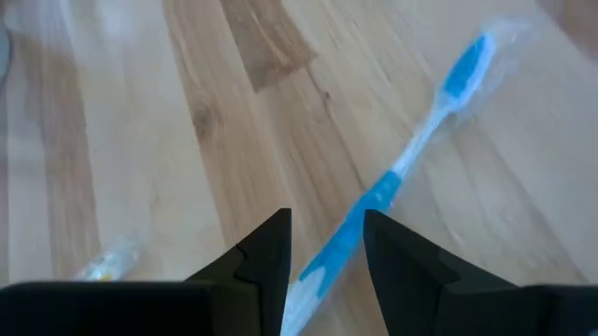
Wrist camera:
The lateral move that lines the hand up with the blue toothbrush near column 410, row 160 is 3.8 cm right.
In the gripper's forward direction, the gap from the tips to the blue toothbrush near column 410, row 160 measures 2.9 cm.
